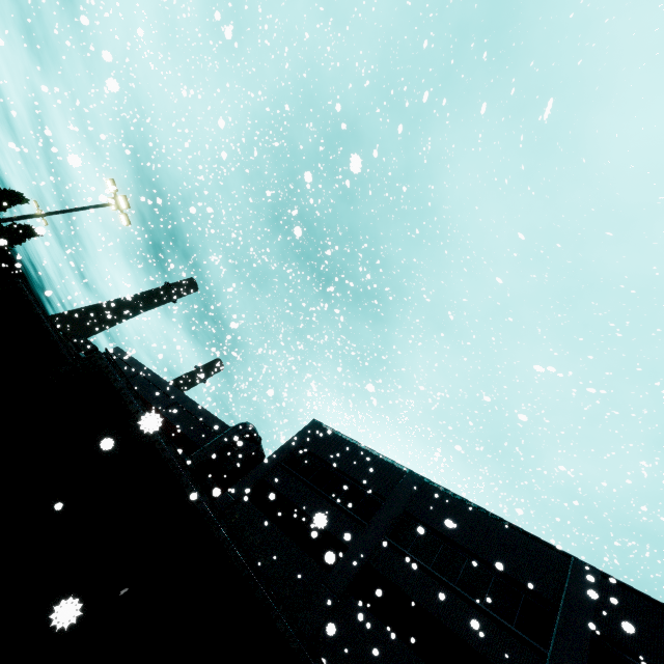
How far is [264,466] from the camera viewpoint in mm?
21234

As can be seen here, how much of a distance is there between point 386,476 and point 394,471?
625 mm

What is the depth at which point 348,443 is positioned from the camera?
2231cm

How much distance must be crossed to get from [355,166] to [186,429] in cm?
2834

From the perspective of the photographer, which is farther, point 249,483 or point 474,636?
point 249,483

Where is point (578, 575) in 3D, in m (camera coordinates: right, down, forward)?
(10.23, 10.10, 13.78)

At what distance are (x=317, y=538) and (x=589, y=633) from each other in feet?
36.7

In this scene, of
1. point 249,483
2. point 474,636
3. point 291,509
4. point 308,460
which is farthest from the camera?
point 308,460

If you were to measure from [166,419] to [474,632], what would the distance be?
81.3 ft

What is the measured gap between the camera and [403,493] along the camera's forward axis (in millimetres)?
18219

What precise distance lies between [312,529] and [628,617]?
13.1 metres

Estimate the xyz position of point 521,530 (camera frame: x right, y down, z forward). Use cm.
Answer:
(895, 939, 1569)

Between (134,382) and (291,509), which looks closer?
(291,509)

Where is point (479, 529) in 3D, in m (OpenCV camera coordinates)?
(7.19, 9.62, 16.16)

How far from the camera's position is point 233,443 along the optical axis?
77.9 feet

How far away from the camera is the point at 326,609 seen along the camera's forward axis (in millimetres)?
13891

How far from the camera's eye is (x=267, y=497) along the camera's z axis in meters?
19.4

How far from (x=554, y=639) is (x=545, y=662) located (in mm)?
822

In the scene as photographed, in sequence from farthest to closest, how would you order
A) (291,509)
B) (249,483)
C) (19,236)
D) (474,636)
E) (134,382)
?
(19,236)
(134,382)
(249,483)
(291,509)
(474,636)

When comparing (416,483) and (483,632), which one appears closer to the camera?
(483,632)

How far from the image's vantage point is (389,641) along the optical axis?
1285 cm

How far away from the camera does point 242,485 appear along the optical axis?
794 inches

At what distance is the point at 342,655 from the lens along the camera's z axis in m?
12.7
